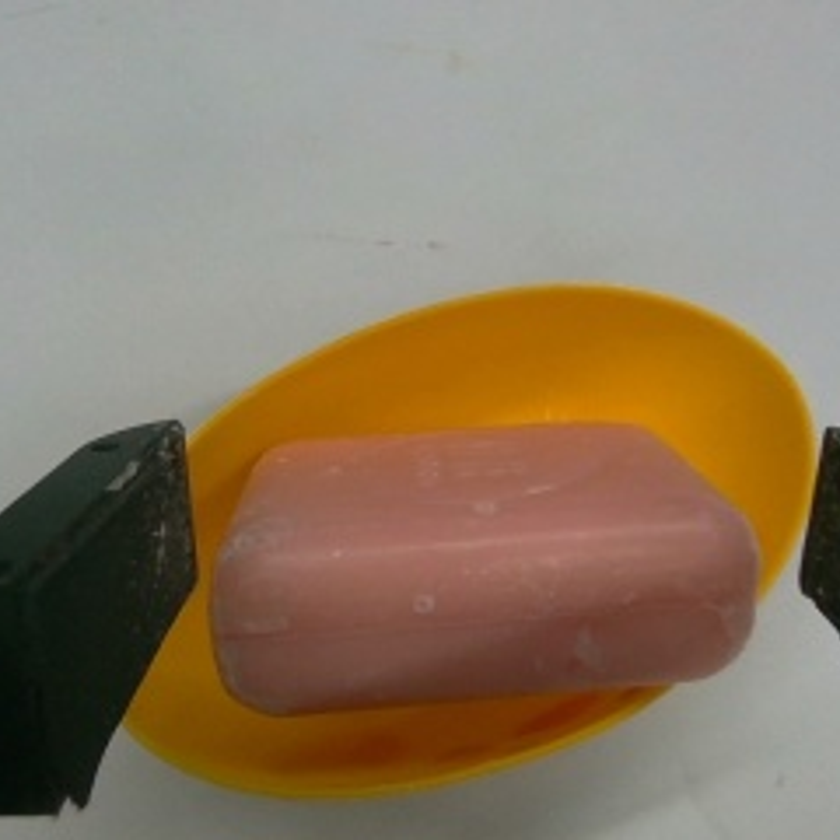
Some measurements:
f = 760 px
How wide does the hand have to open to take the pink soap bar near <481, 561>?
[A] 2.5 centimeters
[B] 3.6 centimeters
[B] 3.6 centimeters
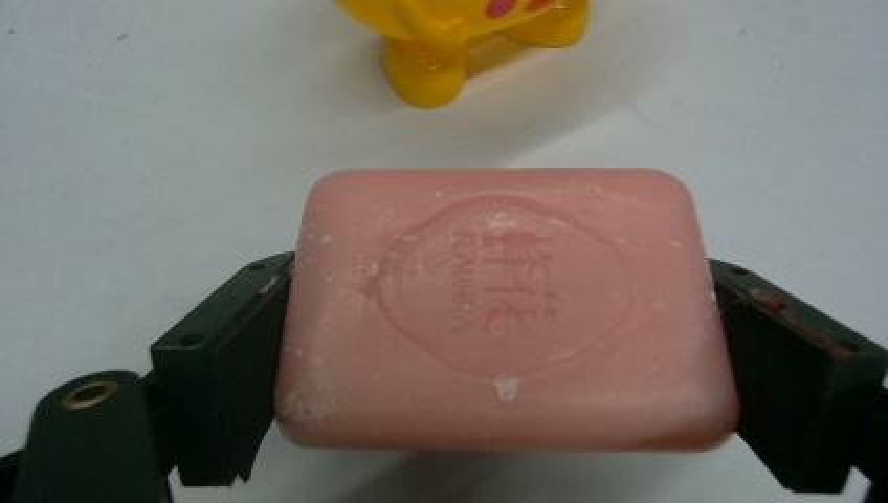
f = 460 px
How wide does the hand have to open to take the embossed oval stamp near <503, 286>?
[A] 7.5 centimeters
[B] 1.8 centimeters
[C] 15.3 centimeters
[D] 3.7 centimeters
[D] 3.7 centimeters
